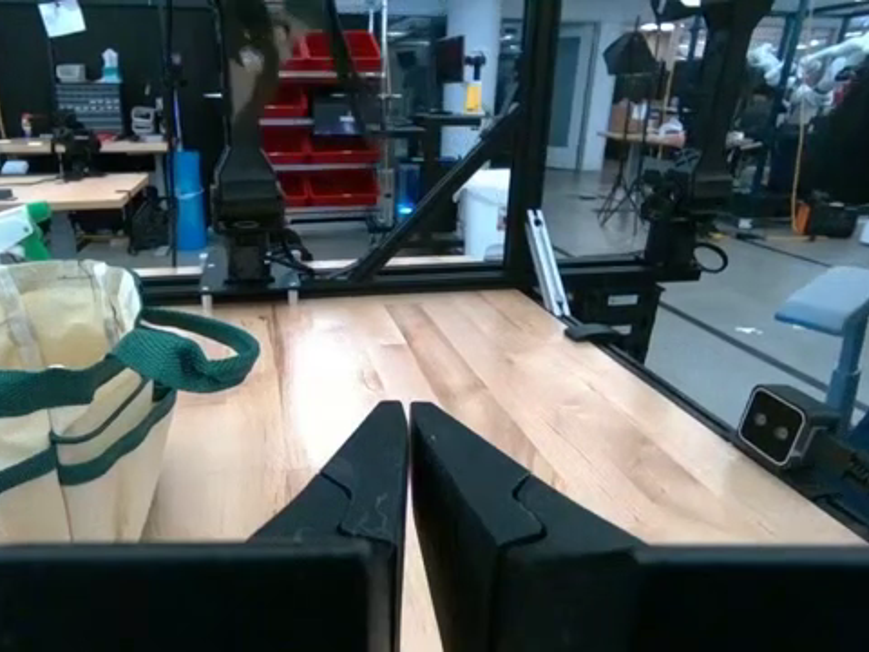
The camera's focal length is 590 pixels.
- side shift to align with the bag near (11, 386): 139mm to the left
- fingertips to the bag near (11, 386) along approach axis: 101mm
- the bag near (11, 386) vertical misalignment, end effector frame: 38mm down
